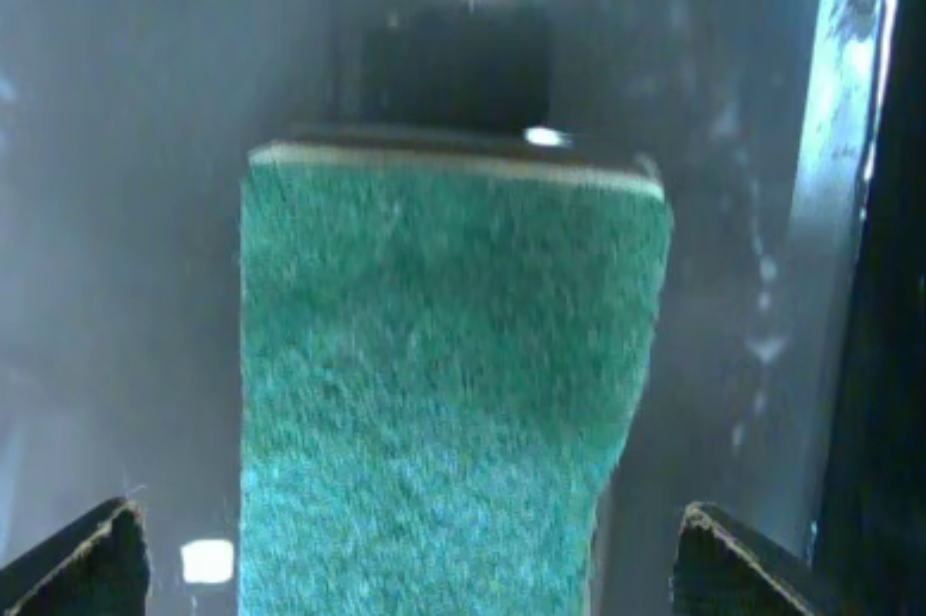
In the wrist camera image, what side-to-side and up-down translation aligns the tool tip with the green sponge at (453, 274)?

0.6 cm to the right, 2.8 cm up

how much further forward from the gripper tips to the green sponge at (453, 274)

1.9 cm

